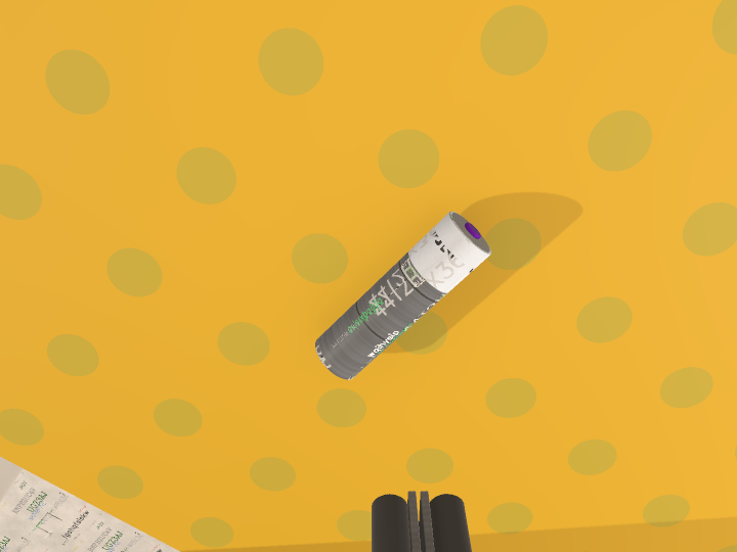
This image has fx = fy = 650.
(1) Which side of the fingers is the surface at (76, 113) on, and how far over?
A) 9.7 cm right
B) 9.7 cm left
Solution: B
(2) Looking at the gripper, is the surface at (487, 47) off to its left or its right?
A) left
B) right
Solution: B
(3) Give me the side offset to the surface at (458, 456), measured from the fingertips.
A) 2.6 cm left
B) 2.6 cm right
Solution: B
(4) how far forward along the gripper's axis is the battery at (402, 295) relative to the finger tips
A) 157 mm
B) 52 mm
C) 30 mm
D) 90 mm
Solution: D
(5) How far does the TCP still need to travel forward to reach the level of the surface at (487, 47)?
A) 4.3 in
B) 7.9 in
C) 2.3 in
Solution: A
